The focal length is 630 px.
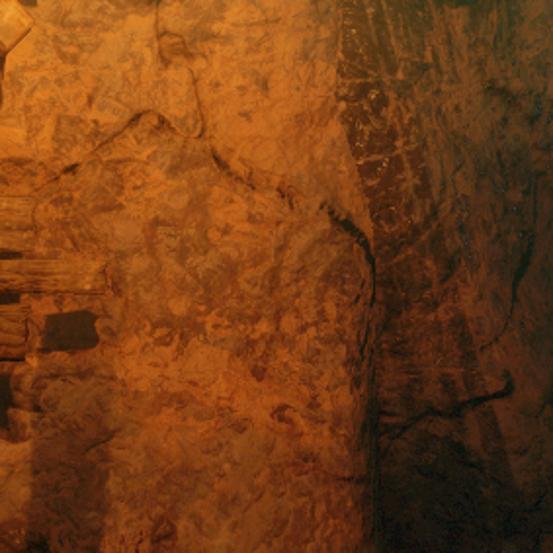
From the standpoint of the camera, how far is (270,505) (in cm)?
365

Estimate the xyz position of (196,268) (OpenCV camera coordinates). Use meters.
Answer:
(-0.47, -0.06, 3.63)

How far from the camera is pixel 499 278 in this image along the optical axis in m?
4.47

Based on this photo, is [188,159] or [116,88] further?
[188,159]

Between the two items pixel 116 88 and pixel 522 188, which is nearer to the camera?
pixel 116 88

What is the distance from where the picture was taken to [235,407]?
12.1ft

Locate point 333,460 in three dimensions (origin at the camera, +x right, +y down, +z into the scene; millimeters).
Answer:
(264, 941, 3776)

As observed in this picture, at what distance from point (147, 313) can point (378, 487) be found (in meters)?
1.75

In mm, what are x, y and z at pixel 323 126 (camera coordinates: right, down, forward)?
(272, -912, 3748)

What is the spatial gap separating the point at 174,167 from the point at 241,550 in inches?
79.3

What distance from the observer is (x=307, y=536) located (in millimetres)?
3661

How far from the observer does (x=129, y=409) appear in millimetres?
3628

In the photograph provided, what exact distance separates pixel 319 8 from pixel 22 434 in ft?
9.67

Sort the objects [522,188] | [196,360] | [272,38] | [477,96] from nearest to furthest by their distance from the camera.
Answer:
[272,38]
[196,360]
[477,96]
[522,188]

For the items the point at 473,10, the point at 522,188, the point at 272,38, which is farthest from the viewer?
the point at 522,188

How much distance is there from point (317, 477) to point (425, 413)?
99 cm

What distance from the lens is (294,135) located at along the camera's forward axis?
370 centimetres

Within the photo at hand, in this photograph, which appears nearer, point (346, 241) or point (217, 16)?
point (217, 16)

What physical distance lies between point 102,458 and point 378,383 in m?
1.78

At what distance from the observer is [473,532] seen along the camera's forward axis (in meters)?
4.47

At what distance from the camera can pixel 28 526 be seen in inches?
139

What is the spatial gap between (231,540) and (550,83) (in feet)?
11.6

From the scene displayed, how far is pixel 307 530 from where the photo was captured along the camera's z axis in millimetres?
3667
